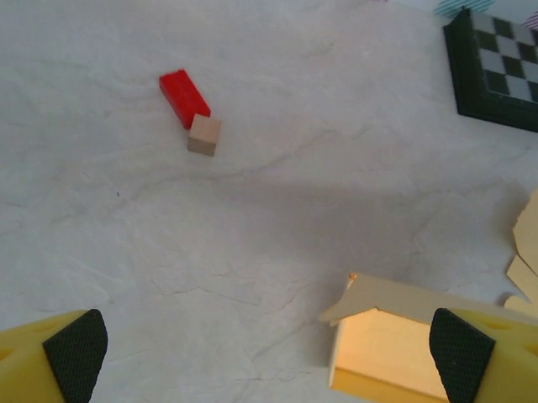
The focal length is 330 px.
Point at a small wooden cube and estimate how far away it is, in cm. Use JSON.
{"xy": [204, 134], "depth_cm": 34.6}
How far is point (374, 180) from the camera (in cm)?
41.9
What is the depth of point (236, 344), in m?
0.316
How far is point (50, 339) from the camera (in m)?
0.072
